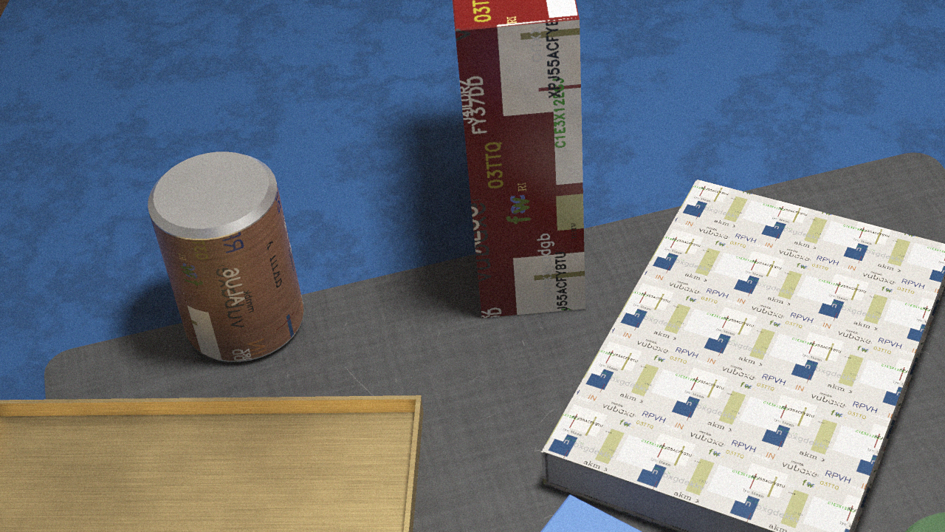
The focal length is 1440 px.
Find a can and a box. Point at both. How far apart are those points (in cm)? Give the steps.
Can: pixel (227, 255), depth ≈ 80.6 cm
Box: pixel (523, 151), depth ≈ 79.2 cm
Offset in the image plane ≈ 17.5 cm
Depth offset = 80.6 − 79.2 = 1.4 cm
Distance = √(offset in the image plane² + depth offset²) = √(17.5² + 1.4²) = 17.6 cm
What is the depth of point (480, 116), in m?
0.773
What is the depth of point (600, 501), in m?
0.778
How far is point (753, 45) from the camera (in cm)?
106.4
